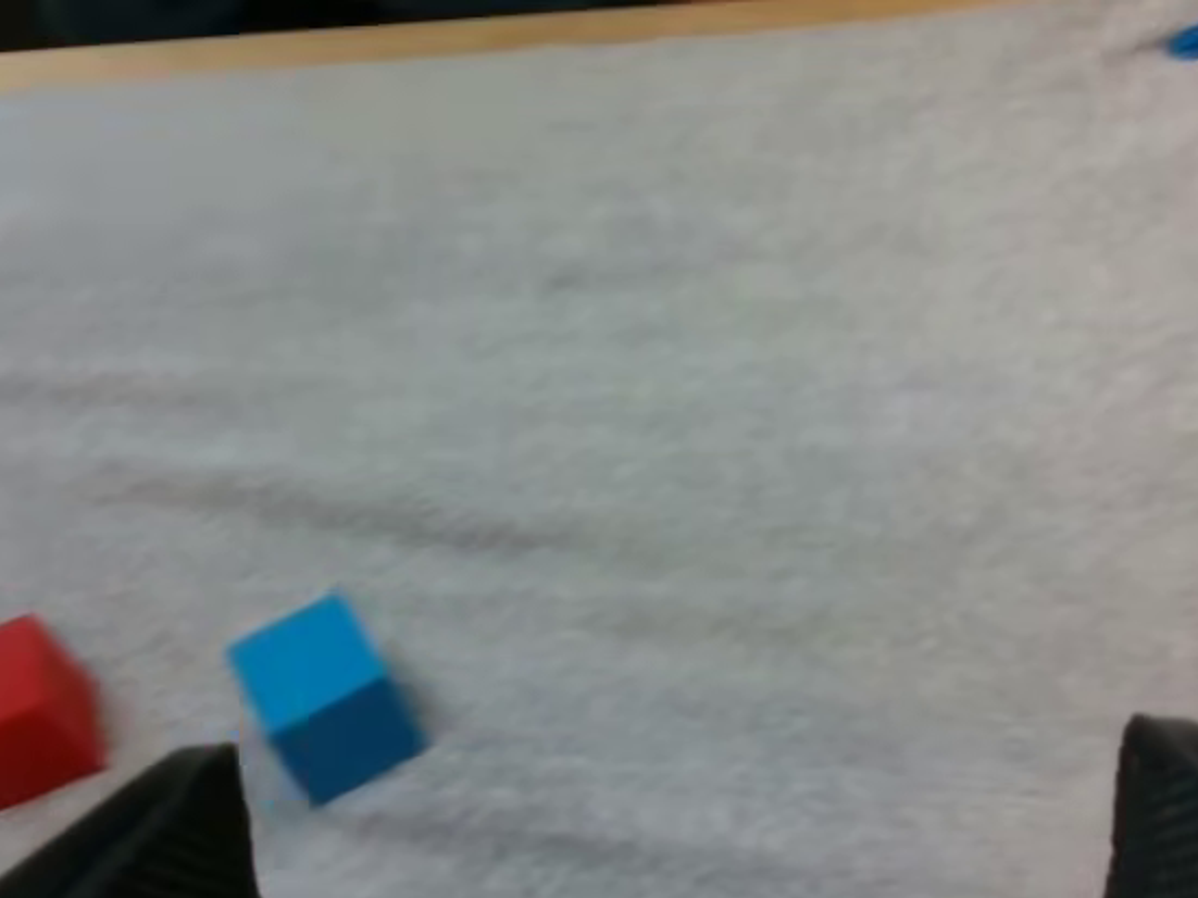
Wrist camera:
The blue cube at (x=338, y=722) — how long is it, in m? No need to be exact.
0.06
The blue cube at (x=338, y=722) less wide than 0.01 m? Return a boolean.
false
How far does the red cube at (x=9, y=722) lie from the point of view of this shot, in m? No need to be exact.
0.39
